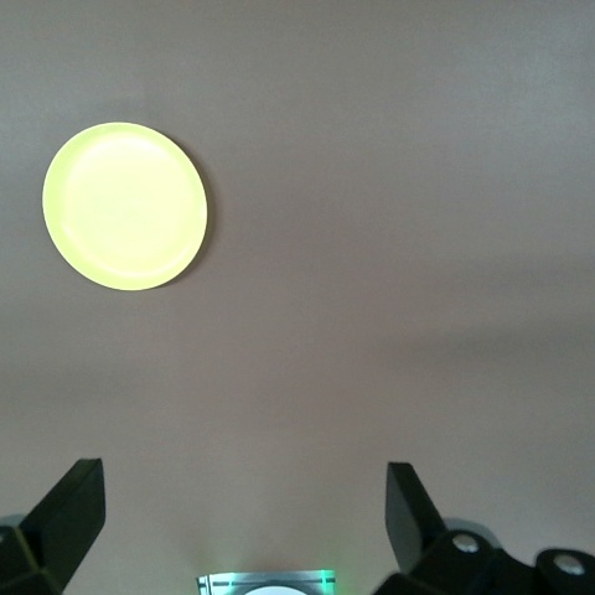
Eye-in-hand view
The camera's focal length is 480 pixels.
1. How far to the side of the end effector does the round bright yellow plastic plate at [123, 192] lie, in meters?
left by 0.164 meters
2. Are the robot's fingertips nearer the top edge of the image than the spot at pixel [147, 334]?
no
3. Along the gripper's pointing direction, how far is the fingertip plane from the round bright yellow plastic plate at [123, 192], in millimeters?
approximately 396 millimeters
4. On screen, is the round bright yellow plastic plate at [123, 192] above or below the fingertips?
above
